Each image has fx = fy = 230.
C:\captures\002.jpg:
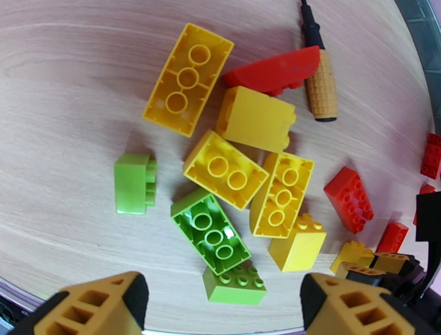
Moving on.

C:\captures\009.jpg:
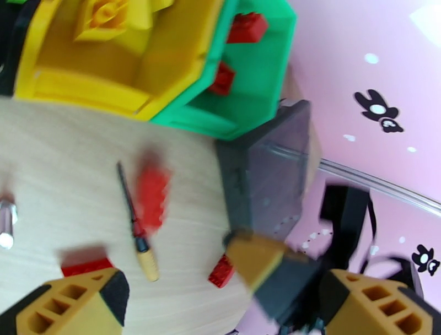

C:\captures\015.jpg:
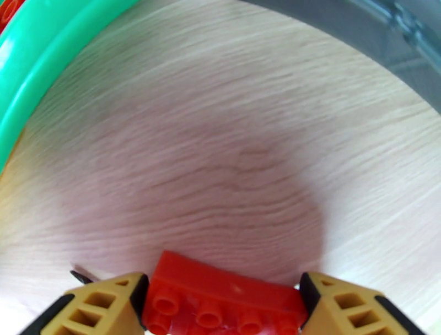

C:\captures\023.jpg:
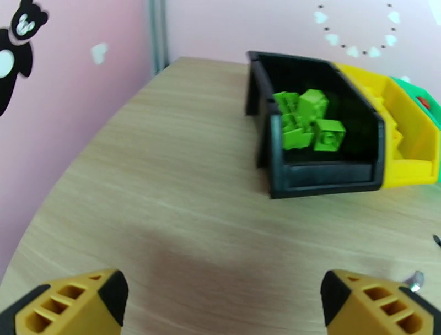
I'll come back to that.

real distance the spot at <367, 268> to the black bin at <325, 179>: 4 inches
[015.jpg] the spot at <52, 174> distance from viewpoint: 3 inches
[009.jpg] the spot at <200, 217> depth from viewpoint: 13 inches
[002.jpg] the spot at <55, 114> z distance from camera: 5 inches
